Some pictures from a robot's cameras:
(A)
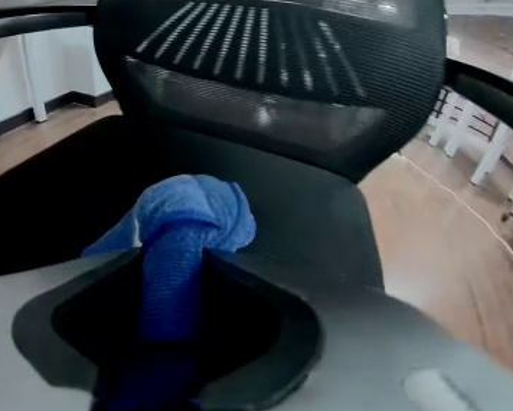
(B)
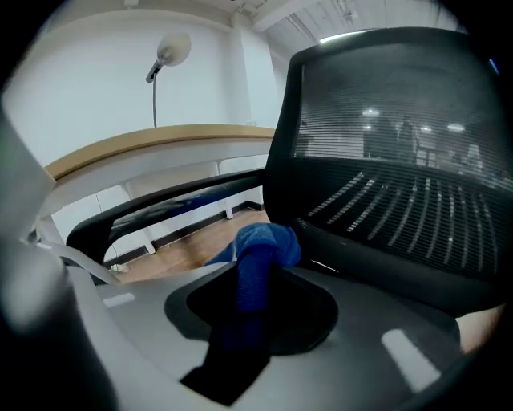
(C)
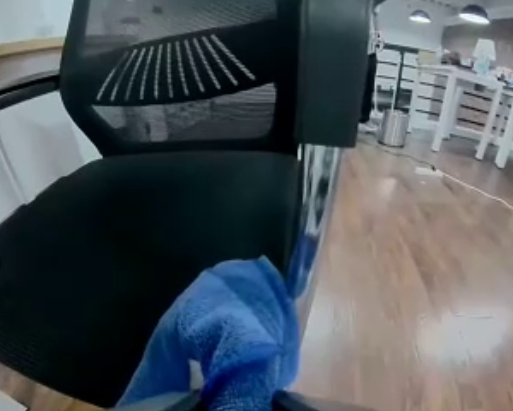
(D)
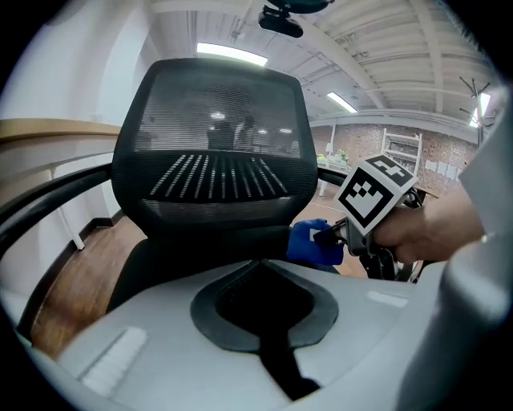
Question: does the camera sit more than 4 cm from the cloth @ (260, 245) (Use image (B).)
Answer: Yes

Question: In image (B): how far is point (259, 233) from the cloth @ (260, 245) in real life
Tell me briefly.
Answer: My estimate is 1.1 cm.

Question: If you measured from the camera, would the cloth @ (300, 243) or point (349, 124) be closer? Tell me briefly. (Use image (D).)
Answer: The cloth @ (300, 243) is the nearer one.

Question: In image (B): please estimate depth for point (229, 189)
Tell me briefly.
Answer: The camera is 18.6 cm from point (229, 189).

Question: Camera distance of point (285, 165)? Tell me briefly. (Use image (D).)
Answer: That's 29.3 cm.

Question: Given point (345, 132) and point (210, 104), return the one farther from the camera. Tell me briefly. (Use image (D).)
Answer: I think point (345, 132).

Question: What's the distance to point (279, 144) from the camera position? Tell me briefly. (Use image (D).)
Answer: Roughly 28.6 cm.

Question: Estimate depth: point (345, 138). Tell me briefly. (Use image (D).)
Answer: That's 350.0 cm.

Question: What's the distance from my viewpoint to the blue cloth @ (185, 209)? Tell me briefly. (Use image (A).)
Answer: Roughly 9.8 cm from the viewpoint.

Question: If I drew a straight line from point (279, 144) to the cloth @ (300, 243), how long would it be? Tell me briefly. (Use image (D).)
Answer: Somewhere around 24.8 cm.

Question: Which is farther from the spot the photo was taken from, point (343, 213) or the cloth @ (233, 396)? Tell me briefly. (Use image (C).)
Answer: Farther: point (343, 213)

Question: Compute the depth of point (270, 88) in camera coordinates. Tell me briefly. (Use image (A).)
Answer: Approximately 26.9 cm.

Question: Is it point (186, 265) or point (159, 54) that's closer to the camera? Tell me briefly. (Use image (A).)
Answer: Point (186, 265) is in front.

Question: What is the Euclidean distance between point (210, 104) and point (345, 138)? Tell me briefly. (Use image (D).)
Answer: I'd say 510.3 cm.

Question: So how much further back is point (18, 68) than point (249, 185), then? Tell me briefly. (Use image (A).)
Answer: By about 25.0 cm.

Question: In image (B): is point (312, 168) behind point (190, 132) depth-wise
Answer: No

